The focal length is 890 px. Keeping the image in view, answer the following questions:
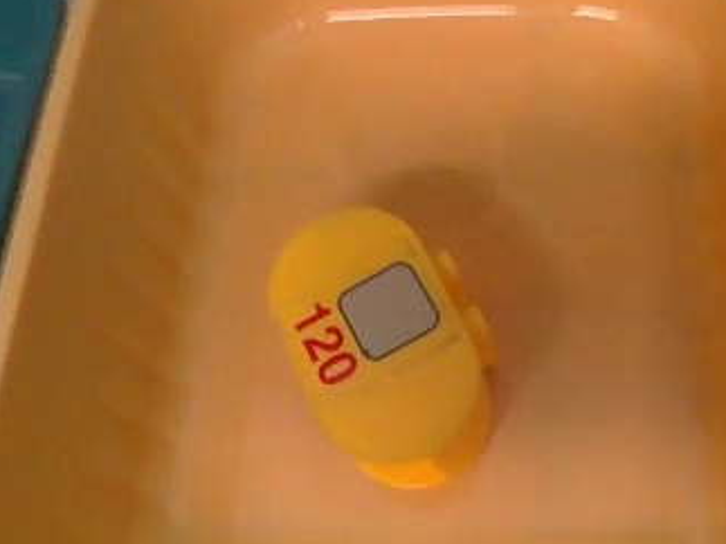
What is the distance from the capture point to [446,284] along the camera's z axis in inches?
8.03

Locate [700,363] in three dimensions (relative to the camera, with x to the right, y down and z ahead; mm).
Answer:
(83, 22, 213)

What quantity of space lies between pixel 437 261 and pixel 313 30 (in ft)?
0.315

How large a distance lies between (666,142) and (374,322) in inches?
4.01

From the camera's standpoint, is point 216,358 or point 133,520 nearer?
point 133,520

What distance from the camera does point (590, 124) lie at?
0.247 m

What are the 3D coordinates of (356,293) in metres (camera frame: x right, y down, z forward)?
(-0.001, 0.005, 0.202)

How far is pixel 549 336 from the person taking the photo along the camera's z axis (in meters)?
0.225

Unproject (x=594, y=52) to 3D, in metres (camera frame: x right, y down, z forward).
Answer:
(0.066, -0.062, 0.253)

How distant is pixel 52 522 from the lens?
0.188m

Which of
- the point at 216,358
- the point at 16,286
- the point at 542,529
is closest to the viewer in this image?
the point at 16,286

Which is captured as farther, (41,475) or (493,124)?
(493,124)

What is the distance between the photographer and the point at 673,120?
24.1 cm

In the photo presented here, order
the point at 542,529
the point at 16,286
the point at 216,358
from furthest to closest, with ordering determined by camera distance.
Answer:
the point at 216,358 > the point at 542,529 > the point at 16,286

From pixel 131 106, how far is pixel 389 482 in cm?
11.2

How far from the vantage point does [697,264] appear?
224mm

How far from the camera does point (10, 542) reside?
174mm

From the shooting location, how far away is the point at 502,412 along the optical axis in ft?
0.718

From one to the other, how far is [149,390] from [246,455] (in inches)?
1.16

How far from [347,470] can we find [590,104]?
0.398 feet

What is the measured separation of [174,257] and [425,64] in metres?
0.091

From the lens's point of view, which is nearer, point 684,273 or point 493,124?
point 684,273

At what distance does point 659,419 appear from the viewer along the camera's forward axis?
0.690 ft
